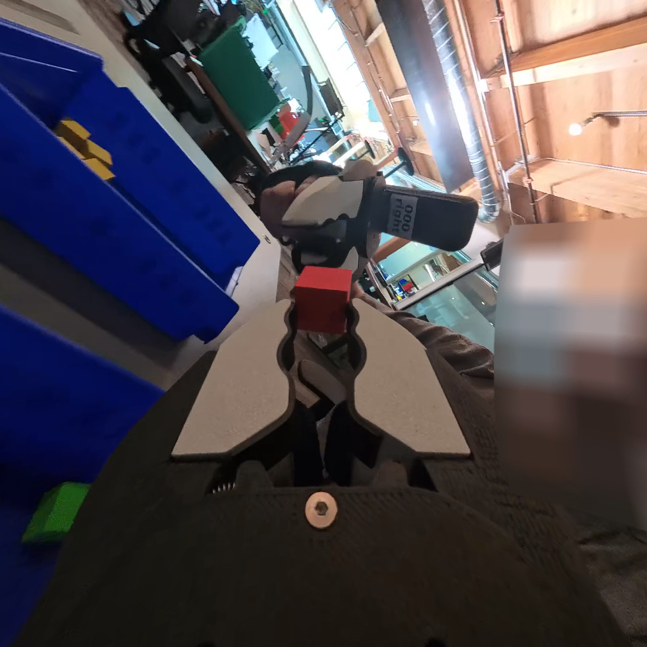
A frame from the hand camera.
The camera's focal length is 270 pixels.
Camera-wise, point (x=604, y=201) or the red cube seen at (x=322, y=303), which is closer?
red cube seen at (x=322, y=303)
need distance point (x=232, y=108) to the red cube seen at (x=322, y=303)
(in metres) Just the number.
2.02
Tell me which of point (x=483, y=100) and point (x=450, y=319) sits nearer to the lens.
point (x=483, y=100)
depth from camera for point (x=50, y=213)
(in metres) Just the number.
0.24
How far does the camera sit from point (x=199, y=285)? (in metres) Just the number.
0.28
